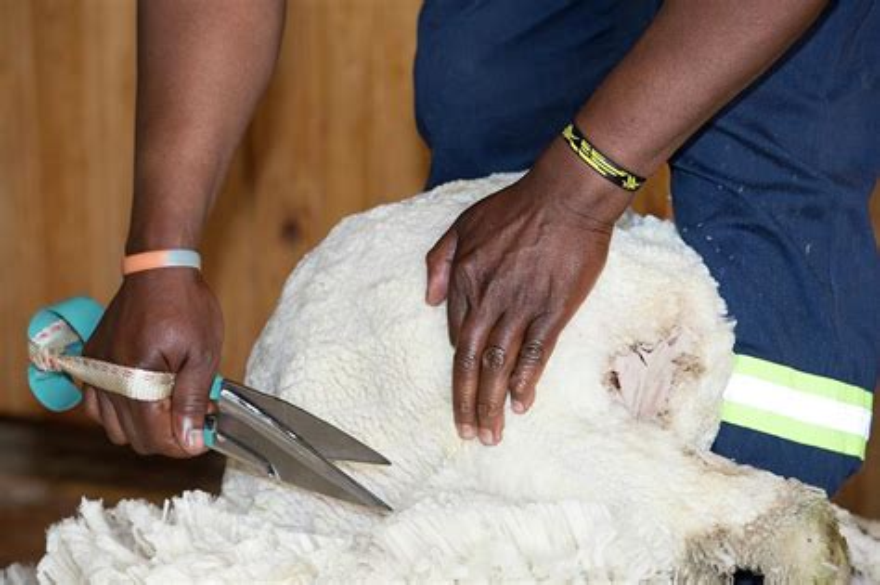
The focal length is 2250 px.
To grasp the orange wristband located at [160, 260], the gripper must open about 0.01 m.
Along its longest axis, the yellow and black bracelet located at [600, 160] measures 0.07 m.
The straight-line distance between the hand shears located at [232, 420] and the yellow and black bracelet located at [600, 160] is 0.33 m.
